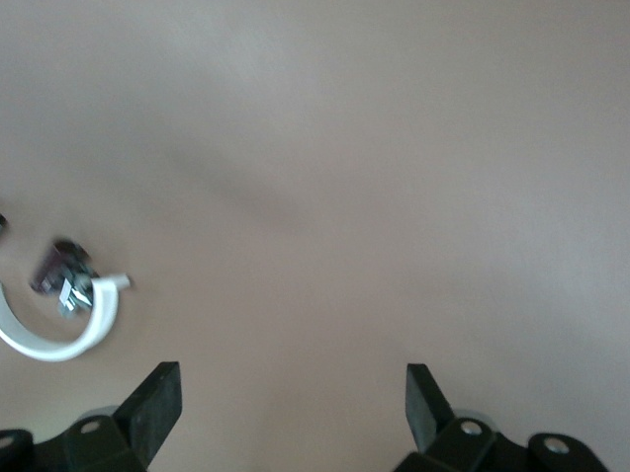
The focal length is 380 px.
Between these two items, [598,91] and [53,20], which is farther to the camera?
[53,20]

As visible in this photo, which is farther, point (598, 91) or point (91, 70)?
point (91, 70)

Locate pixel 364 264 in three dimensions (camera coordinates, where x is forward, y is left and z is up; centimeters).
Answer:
(38.5, -5.0, -2.8)

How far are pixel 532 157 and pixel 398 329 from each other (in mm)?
207

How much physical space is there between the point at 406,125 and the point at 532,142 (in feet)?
0.372

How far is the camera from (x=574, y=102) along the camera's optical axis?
0.334 meters

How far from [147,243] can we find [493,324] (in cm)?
37.0

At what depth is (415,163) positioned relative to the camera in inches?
14.28

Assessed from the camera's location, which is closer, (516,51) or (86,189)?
(516,51)

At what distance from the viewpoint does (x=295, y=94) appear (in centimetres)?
37.0

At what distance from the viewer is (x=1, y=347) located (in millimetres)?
470

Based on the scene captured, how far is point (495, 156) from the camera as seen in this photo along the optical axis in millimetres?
351

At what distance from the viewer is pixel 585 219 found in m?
0.347

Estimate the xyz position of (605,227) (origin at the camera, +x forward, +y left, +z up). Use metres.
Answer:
(0.345, -0.266, 0.008)

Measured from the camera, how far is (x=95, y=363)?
0.453 meters

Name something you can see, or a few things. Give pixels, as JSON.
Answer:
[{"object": "white ring", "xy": [59, 334]}]

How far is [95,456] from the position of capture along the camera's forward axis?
89mm

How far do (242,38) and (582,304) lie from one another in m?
0.413
